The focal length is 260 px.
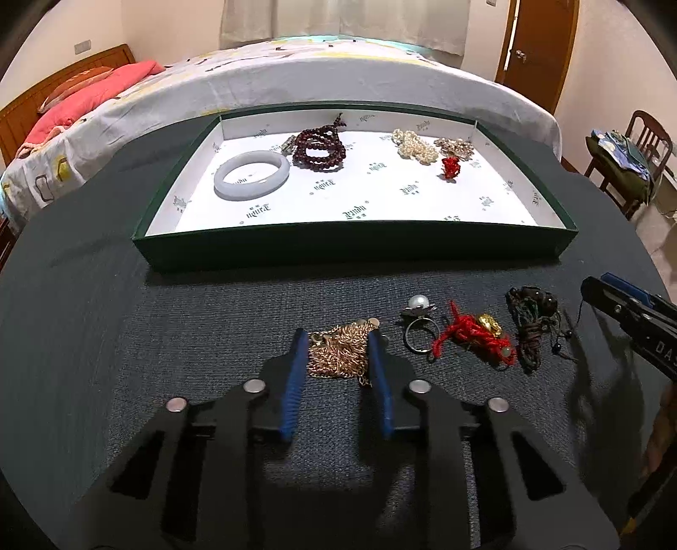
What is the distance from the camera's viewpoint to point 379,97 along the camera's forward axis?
0.41m

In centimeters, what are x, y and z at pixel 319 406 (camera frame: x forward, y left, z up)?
(10.9, 0.9, -6.1)

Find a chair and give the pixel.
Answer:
(626, 179)

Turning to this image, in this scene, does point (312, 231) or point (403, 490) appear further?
point (312, 231)

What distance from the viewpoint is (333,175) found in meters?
0.21

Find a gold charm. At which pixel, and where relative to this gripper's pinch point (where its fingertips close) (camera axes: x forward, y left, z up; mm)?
(489, 324), offset (-7, -83, 7)

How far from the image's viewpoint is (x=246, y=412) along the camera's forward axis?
0.06 m

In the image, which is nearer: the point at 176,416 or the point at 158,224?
the point at 176,416

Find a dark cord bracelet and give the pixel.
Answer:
(533, 326)

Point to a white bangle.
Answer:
(252, 174)

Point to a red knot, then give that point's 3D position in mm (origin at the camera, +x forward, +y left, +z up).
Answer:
(452, 167), at (213, -106, 98)

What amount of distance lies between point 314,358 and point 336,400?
0.02 m

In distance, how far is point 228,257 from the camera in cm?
14.1

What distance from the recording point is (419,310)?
0.415 feet

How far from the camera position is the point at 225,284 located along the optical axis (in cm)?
14.6

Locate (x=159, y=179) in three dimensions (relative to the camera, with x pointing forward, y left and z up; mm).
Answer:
(224, 197, 103)

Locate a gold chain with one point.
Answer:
(337, 353)

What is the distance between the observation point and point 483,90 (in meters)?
0.39

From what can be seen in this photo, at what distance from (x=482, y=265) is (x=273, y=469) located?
0.575ft

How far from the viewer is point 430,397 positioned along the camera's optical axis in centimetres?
7.1

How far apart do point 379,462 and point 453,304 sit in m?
0.09

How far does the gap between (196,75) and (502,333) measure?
0.70m

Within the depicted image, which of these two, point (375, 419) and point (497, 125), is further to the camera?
point (497, 125)
